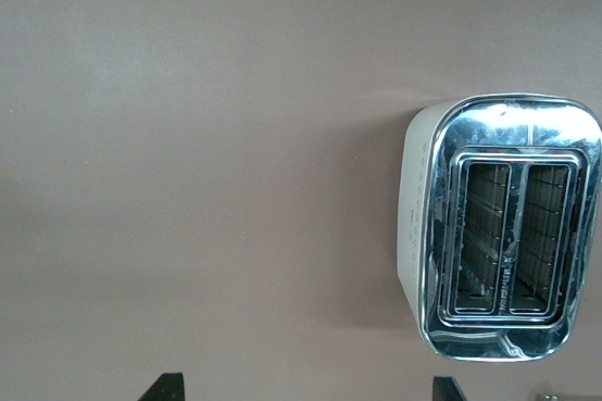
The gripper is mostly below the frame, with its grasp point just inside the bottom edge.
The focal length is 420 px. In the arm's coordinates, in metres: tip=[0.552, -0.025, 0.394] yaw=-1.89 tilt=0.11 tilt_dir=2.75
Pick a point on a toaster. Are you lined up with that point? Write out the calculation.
Toaster: pixel (500, 224)
Spot straight below the gripper: (330, 210)
Offset right in the picture: about 0.159 m
Offset up in the picture: about 0.014 m, after correcting for the viewing angle (in raw pixels, the point is below the landing spot)
Picture right, in the arm's axes = (cos(yaw), sin(yaw)) = (cos(-1.89), sin(-1.89)) = (-0.314, -0.949)
Picture up, in the arm's axes = (-sin(yaw), cos(yaw)) = (0.949, -0.314)
Move = offset right * picture right + offset up * picture up = 0.159 * (-0.314, -0.949) + 0.014 * (0.949, -0.314) = (-0.037, -0.155) m
New position = tip + move = (0.552, -0.025) + (-0.037, -0.155) = (0.515, -0.180) m
Distance to move = sqrt((-0.037)^2 + (-0.155)^2) = 0.159 m
Lined up (within 0.02 m)? 0.159 >= 0.02, so no
